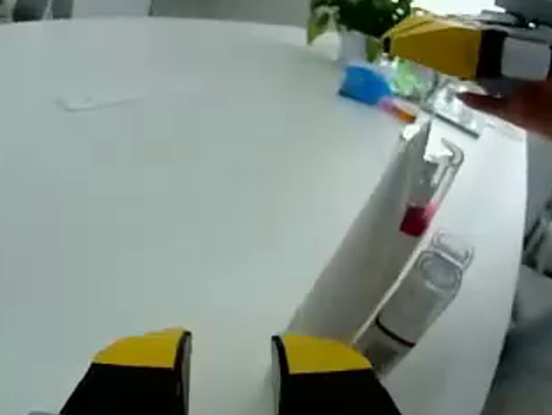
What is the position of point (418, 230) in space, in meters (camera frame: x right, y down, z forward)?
(0.080, 0.014, 0.200)

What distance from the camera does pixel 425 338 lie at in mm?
299

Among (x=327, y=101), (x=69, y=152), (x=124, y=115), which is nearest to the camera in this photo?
(x=69, y=152)

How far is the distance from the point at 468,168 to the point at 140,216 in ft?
2.063

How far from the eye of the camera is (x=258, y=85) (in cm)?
73.1

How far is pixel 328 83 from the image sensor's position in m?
0.896

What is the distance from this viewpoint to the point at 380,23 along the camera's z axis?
978mm

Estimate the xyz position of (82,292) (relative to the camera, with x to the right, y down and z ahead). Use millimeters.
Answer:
(-138, 65, 241)

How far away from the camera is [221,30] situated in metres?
1.138

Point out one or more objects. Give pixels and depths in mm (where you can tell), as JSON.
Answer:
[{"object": "clear jar", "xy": [411, 295]}, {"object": "potted plant", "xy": [365, 7], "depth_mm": 955}]

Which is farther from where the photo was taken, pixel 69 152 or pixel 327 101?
pixel 327 101

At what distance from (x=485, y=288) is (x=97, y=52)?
0.796 meters

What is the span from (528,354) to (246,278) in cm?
27.9

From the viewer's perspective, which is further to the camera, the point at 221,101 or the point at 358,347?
the point at 221,101

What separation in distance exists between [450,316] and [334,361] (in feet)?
0.953

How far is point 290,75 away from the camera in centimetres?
86.3

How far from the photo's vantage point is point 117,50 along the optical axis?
2.317 feet

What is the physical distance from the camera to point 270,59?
3.162 feet
